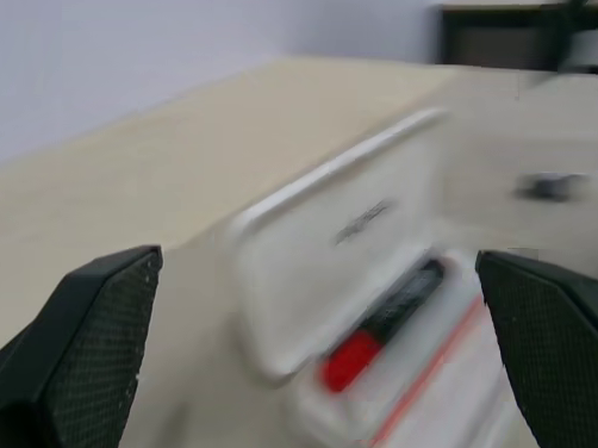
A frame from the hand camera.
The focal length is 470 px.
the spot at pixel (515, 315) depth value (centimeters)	9
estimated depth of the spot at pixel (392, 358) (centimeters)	25
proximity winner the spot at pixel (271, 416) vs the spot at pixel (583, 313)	spot at pixel (583, 313)
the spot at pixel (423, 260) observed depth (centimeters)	29
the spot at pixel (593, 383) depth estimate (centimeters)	7
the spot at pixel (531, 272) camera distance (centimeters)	8
